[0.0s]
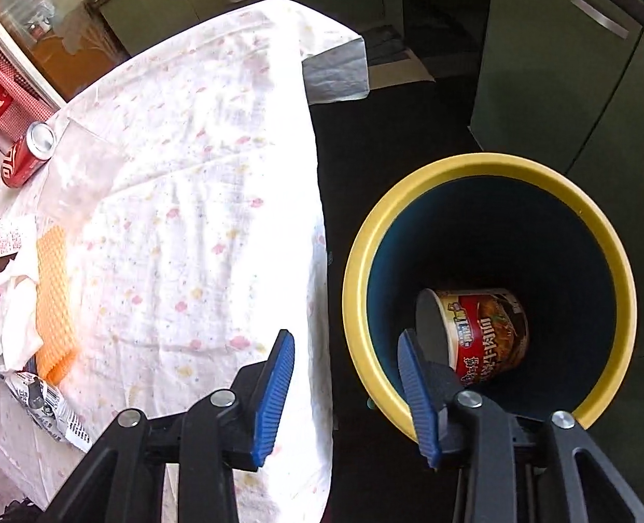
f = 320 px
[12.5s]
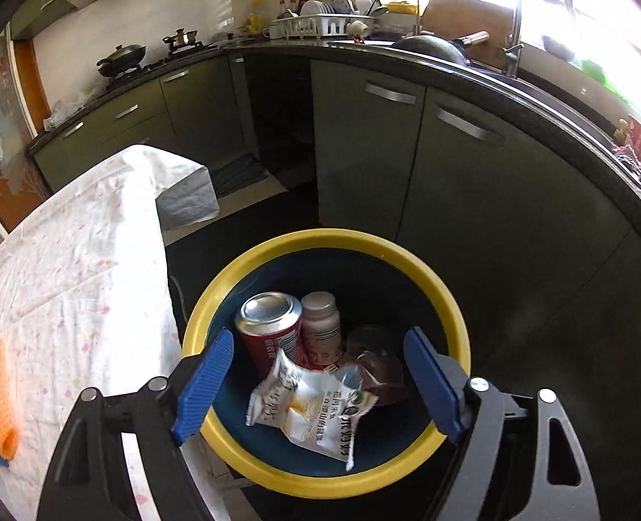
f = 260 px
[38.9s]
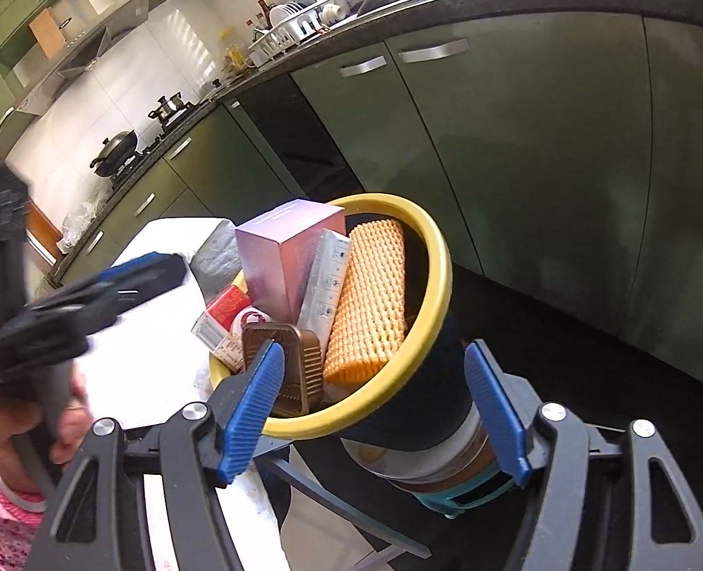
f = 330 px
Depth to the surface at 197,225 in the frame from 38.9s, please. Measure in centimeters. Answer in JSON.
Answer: {"value_cm": 55.8}
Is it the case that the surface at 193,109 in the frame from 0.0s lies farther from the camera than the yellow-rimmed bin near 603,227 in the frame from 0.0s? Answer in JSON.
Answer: {"value": true}
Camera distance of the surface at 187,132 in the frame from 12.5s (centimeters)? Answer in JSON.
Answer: {"value_cm": 126.2}
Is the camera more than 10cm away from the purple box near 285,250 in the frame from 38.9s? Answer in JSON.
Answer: {"value": true}
